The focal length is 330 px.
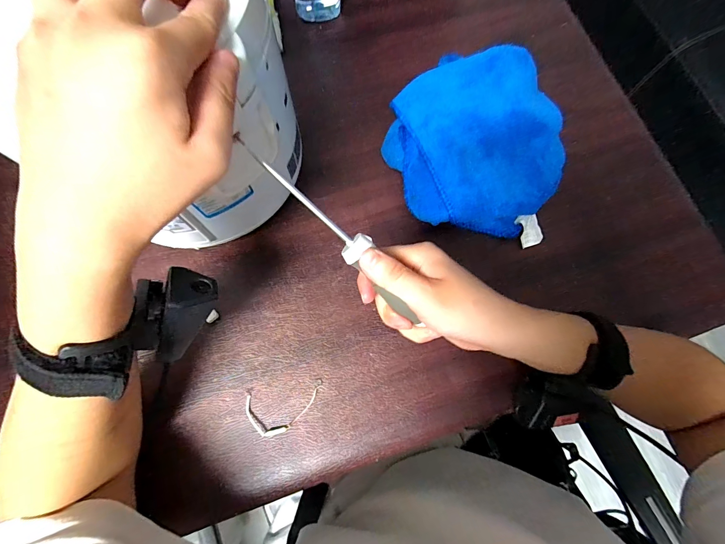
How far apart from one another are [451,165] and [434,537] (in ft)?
1.08

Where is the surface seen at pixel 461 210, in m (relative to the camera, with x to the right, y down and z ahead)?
(0.102, -0.063, 0.342)

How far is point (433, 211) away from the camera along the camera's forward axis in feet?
1.14

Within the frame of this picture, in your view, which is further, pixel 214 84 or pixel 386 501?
pixel 386 501

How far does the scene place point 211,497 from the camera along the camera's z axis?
0.30 meters

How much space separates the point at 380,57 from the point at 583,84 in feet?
0.86

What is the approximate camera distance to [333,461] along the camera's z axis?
12.10 inches

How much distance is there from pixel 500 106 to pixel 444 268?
8.69 inches

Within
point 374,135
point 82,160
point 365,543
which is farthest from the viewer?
point 374,135

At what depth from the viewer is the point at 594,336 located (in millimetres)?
242

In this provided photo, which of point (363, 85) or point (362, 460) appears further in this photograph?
point (363, 85)

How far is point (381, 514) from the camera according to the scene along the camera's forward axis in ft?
1.07

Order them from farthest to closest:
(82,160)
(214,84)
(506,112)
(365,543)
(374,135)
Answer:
(374,135) → (506,112) → (365,543) → (214,84) → (82,160)

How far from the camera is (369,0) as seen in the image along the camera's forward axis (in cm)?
45.6

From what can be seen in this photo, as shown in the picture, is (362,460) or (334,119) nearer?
(362,460)

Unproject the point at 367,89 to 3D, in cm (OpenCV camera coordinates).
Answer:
(0.7, -23.1, 42.2)

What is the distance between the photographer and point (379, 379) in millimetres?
327

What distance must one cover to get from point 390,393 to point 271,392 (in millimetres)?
116

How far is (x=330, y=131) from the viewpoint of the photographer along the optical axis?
41.3 centimetres

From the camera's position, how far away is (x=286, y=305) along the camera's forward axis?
34.3 centimetres

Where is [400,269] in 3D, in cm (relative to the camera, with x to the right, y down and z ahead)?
(2.5, -0.1, 22.0)

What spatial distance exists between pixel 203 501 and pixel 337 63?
1.672ft

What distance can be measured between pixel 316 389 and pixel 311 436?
4.2 cm
